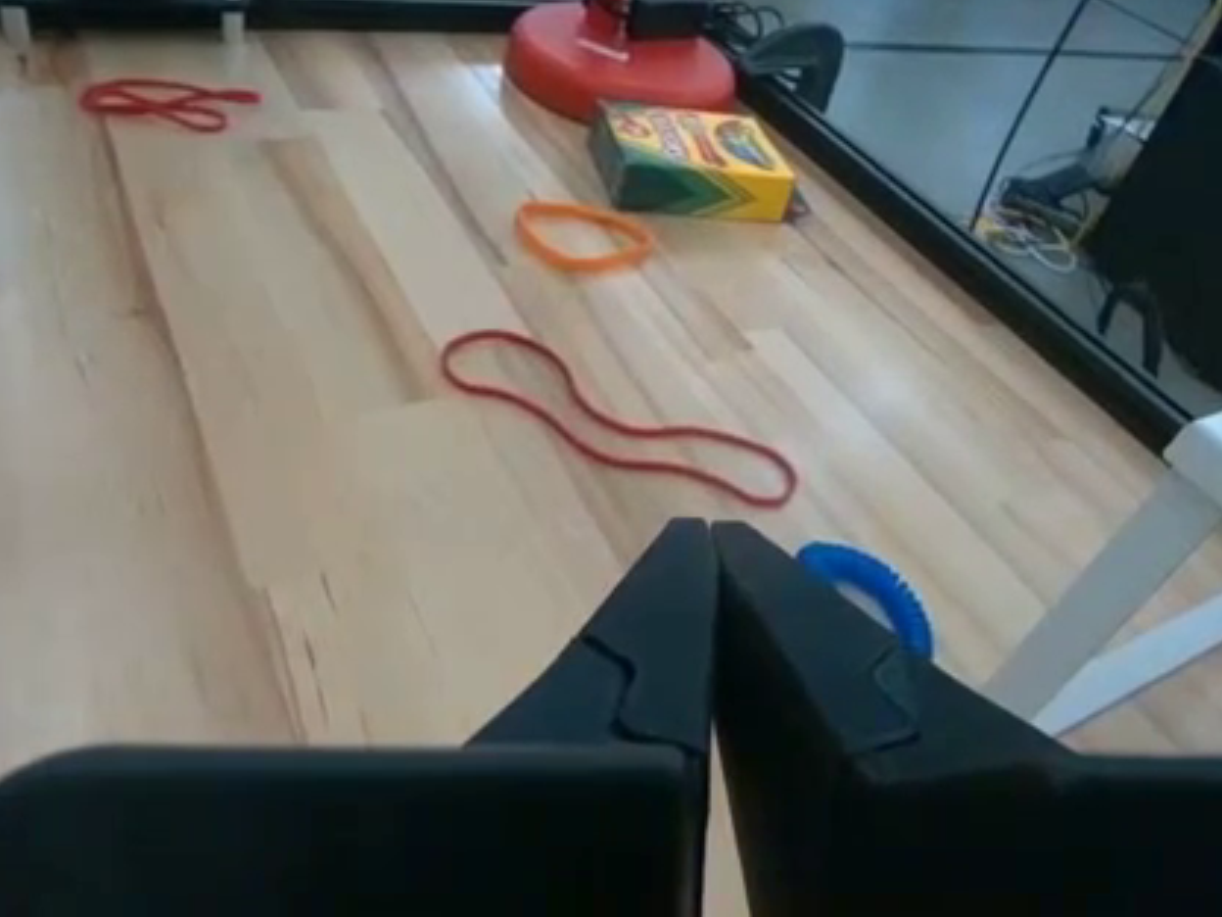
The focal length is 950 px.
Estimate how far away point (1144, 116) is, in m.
3.085
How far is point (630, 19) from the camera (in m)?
0.598
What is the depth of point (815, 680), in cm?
6.8
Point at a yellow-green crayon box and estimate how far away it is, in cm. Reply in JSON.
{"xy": [688, 163], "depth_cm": 49.2}
